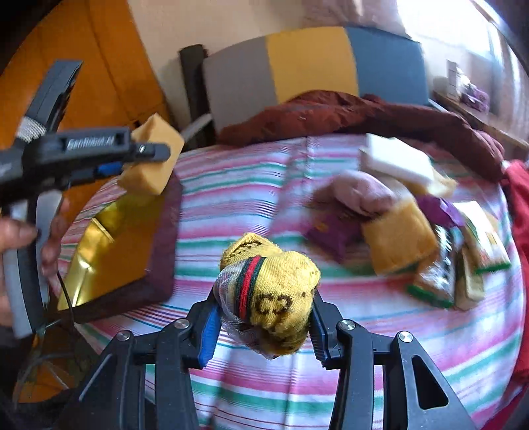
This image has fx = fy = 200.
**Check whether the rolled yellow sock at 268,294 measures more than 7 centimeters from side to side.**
No.

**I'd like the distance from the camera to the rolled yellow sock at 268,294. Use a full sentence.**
The z-distance from the camera to the rolled yellow sock at 268,294 is 8.1 centimeters.

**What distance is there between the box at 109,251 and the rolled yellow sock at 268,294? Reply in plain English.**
Straight-line distance, the box at 109,251 to the rolled yellow sock at 268,294: 41.4 centimeters.

